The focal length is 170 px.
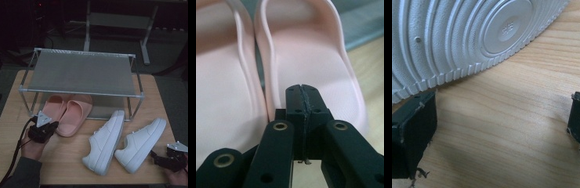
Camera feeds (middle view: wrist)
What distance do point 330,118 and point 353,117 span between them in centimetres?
8.4

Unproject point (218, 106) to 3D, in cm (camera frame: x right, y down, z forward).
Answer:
(-6.4, 1.2, 15.1)

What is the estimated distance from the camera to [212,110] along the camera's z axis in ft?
0.483

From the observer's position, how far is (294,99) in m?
0.093

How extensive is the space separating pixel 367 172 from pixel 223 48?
0.624 ft

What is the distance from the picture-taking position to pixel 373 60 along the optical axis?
0.242 m

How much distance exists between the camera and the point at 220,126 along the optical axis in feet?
0.448

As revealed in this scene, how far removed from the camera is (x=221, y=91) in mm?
162

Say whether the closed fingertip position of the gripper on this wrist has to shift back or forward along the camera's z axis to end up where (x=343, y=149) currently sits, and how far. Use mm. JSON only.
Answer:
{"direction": "back", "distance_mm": 53}

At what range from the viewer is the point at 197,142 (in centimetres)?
12.3

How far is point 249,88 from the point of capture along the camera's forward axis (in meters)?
0.162

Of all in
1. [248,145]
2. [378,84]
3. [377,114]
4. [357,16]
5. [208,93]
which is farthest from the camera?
[357,16]

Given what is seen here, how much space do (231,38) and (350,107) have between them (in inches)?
6.14

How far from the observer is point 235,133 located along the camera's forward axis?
133 millimetres

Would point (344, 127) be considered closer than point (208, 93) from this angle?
Yes

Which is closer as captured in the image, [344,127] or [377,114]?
[344,127]

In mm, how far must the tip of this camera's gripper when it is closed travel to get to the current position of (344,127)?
44

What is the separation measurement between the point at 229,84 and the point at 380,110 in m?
0.169

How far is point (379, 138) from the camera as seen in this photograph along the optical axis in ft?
0.581

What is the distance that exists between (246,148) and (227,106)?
4.6cm

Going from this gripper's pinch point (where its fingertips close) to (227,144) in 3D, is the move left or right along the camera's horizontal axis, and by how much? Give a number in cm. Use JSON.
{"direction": "left", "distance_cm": 5.3}

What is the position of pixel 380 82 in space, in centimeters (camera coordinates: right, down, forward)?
(11.5, -1.5, 22.0)

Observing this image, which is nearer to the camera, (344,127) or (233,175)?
(233,175)

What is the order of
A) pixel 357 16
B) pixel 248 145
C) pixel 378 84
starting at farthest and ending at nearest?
pixel 357 16
pixel 378 84
pixel 248 145

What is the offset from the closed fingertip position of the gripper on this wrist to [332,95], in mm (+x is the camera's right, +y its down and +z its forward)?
(36, -6, 56)

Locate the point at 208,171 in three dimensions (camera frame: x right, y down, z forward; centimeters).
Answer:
(-2.6, 2.5, 5.2)

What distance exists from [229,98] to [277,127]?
9.8cm
